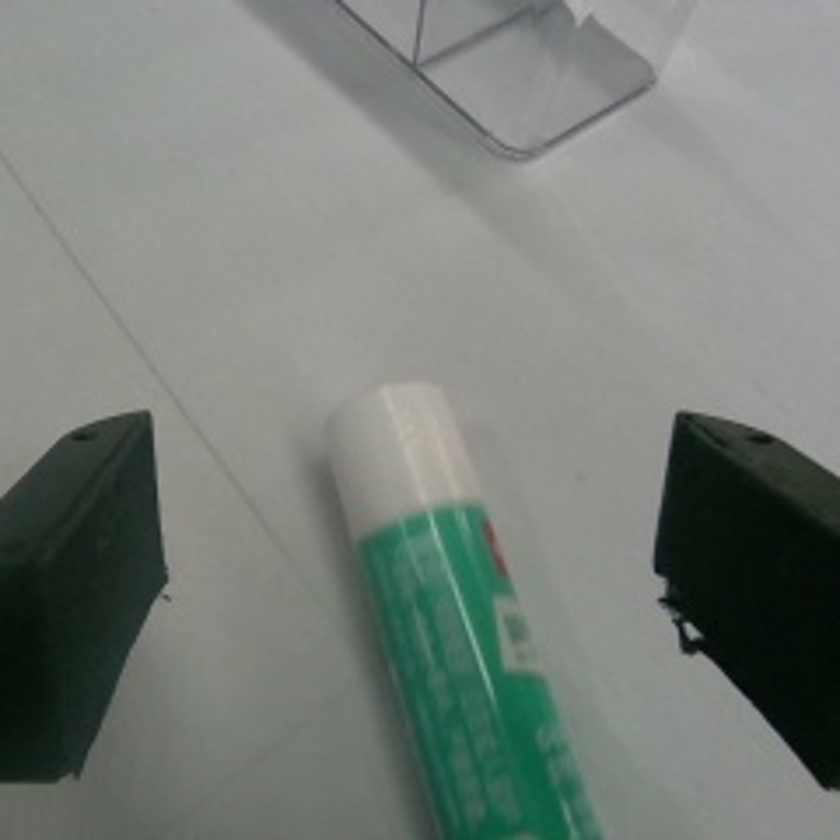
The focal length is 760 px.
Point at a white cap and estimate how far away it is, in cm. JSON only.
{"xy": [397, 449], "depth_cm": 13.4}
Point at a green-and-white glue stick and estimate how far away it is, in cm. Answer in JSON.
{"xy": [505, 785], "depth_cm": 11.2}
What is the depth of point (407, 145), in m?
0.198
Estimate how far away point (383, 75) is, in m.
0.209
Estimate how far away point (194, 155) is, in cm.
19.5
